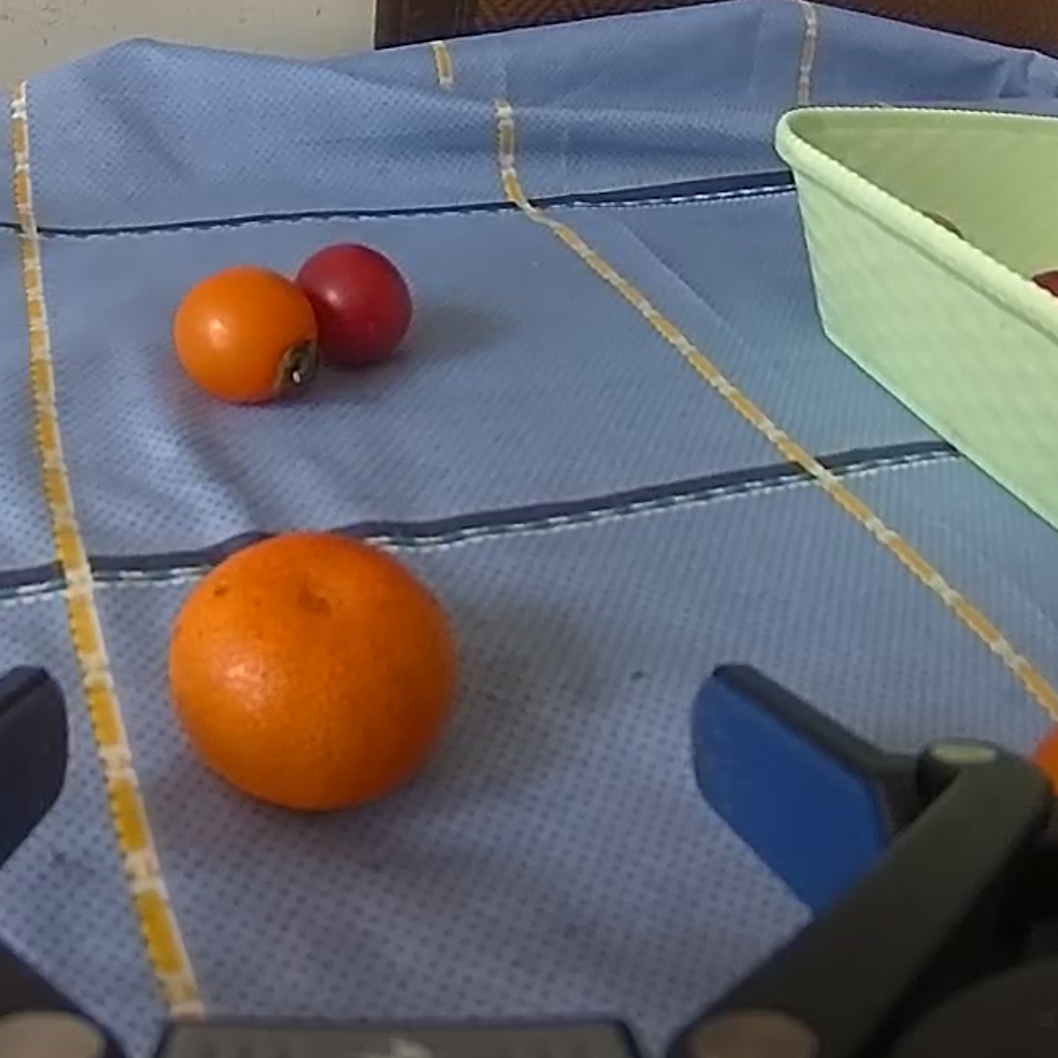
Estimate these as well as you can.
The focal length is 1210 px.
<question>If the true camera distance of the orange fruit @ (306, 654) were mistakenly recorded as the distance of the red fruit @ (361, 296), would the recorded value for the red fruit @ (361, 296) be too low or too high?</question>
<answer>Too low</answer>
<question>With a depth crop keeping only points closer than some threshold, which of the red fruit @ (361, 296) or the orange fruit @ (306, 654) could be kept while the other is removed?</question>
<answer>The orange fruit</answer>
